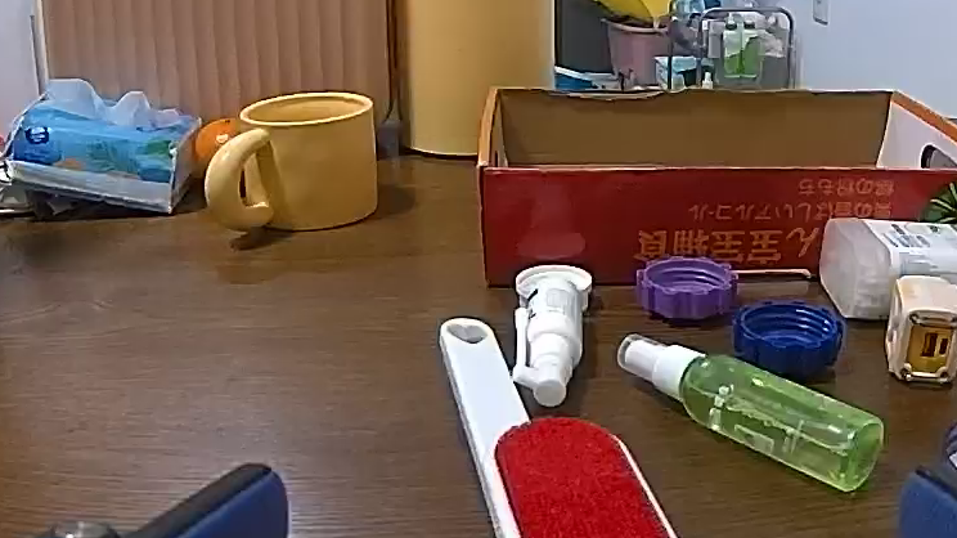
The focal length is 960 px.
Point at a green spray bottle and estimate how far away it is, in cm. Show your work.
Pixel: (760, 415)
Opposite edges: (733, 441), (762, 370)
Apparent span = √((762 - 733)² + (441 - 370)²) = 77 px
True span ≈ 3.2 cm
Distance from the camera = focal length × true span / apparent span = 960 × 3.2 / 77 = 39.9 cm
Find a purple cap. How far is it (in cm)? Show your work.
Pixel: (687, 286)
Opposite edges: (636, 291), (737, 291)
Apparent span = 737 - 636 = 101 px
True span ≈ 5.4 cm
Distance from the camera = focal length × true span / apparent span = 960 × 5.4 / 101 = 51.3 cm
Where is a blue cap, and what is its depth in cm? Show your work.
Pixel: (789, 339)
Opposite edges: (731, 317), (839, 354)
Apparent span = √((839 - 731)² + (354 - 317)²) = 114 px
True span ≈ 5.6 cm
Distance from the camera = focal length × true span / apparent span = 960 × 5.6 / 114 = 47.2 cm
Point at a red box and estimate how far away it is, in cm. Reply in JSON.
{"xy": [742, 202], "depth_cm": 54.3}
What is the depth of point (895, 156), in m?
0.747
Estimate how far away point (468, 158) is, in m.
0.804
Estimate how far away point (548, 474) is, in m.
0.332
